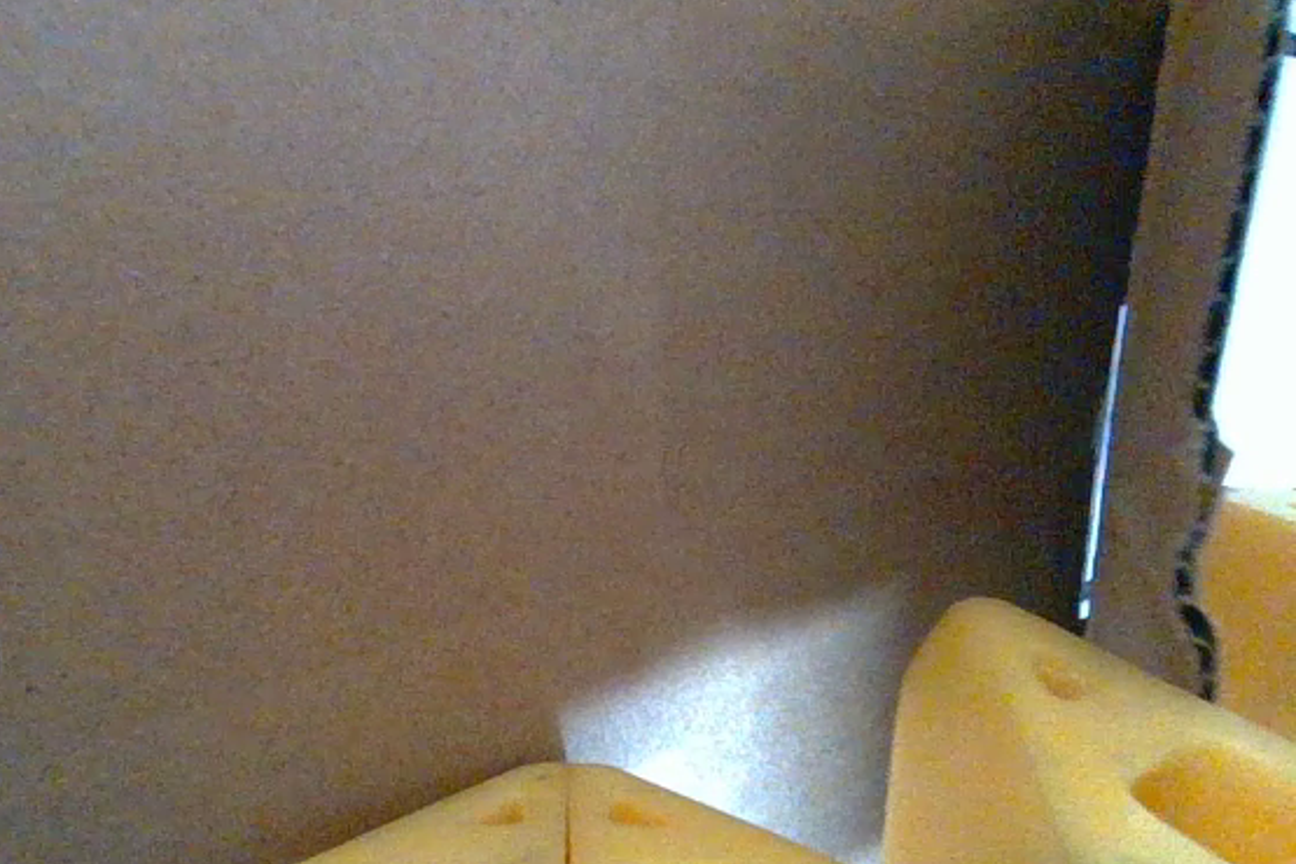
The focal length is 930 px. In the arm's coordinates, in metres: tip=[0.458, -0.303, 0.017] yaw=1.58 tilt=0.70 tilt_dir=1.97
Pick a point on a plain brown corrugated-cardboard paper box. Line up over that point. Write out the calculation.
Plain brown corrugated-cardboard paper box: at (379, 342)
Where the gripper would land: (537, 796)
Offset right in the picture ≈ -0.016 m
Offset up in the picture ≈ 0.048 m
Picture right, in the arm's axes = (cos(yaw), sin(yaw)) = (cos(1.58), sin(1.58)) = (-0.009, 1.000)
Picture up, in the arm's axes = (-sin(yaw), cos(yaw)) = (-1.000, -0.009)
Move = offset right × picture right + offset up × picture up = -0.016 × (-0.009, 1.000) + 0.048 × (-1.000, -0.009) = (-0.048, -0.016) m
Target = tip + move = (0.458, -0.303) + (-0.048, -0.016) = (0.410, -0.319) m
Length of the move = √((-0.048)² + (-0.016)²) = 0.051 m
Lined up before the move (within 0.02 m)? 0.051 ≥ 0.02, so no
